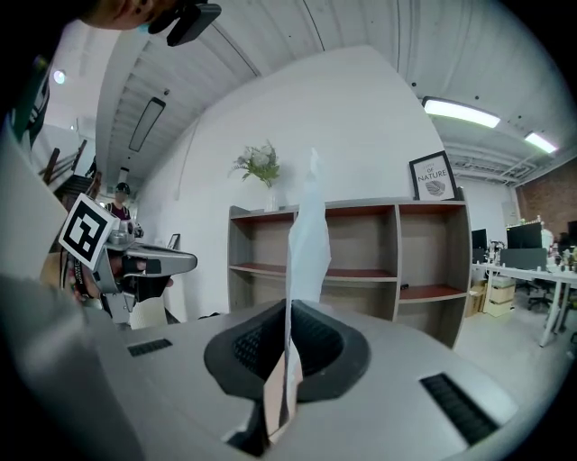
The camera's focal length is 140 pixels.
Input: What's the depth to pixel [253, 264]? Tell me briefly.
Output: The depth of pixel [253, 264] is 622 mm.
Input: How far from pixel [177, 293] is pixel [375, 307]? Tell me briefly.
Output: The actual distance between pixel [375, 307] and pixel [177, 293] is close to 1556 mm.
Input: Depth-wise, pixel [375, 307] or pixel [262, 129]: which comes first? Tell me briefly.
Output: The nearer to the camera, of pixel [375, 307] and pixel [262, 129], is pixel [375, 307].
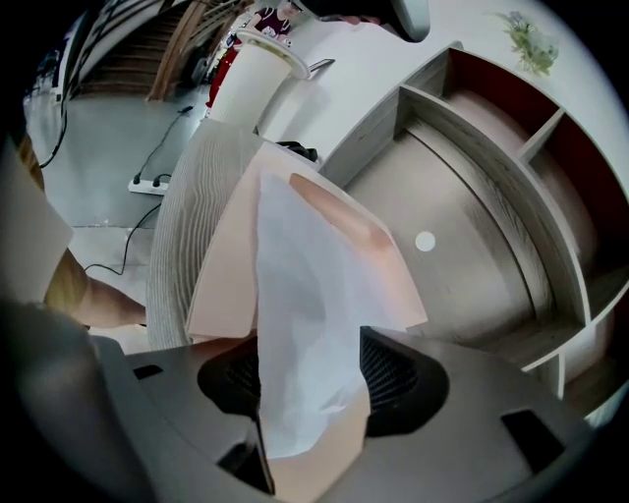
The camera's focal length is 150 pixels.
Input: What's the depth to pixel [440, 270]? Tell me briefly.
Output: The depth of pixel [440, 270] is 299 mm.
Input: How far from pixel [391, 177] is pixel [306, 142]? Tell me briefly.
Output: The actual distance between pixel [306, 142] and pixel [391, 177] is close to 548 mm.
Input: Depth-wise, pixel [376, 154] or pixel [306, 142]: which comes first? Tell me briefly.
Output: The nearer to the camera, of pixel [376, 154] and pixel [306, 142], is pixel [376, 154].
